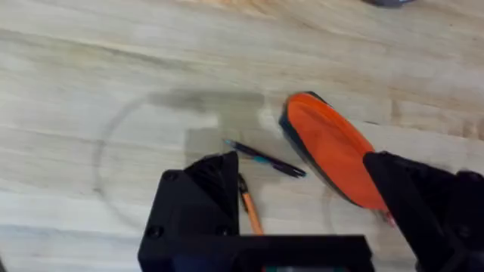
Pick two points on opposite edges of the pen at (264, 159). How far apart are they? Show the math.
True size ≈ 13.9 cm
Opposite edges: (225, 142), (304, 176)
Apparent size = √((304 − 225)² + (176 − 142)²) = 86 px
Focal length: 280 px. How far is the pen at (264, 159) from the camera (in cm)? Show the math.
Depth = focal length × true size / apparent size = 280 × 13.9 / 86 = 45.3 cm
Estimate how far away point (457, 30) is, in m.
0.488
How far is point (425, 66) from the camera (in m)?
0.482
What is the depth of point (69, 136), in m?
0.400
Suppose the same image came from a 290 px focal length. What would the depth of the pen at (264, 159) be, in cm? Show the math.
Depth = focal length × true size / apparent size = 290 × 13.9 / 86 = 46.9 cm
